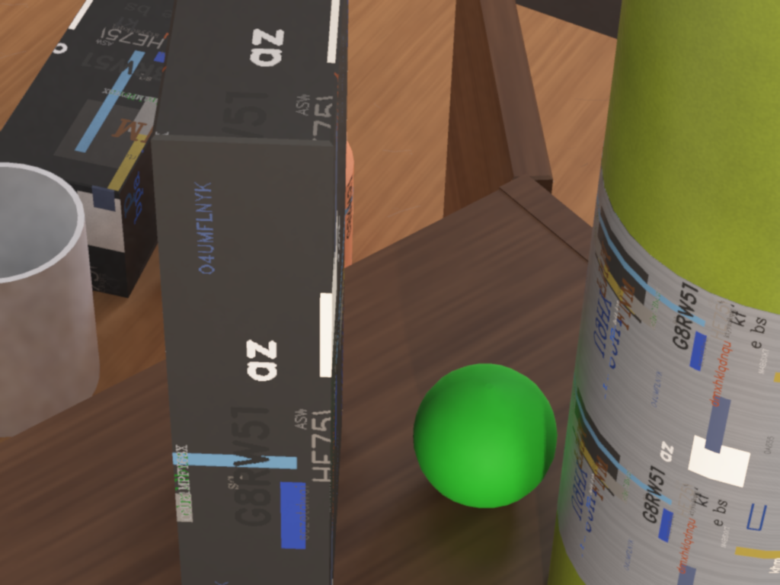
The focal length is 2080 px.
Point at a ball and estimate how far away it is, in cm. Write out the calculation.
Pixel: (484, 436)
Edge pixels: (420, 403), (548, 467)
Size in pixels = √((548 − 420)² + (467 − 403)²) = 143 px
Physical size ≈ 3.9 cm
Distance from the camera = focal length × physical size / size in pixels = 2080 × 3.9 / 143 = 56.7 cm
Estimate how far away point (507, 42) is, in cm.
73.6
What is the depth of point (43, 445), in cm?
59.4
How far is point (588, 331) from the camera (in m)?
0.473
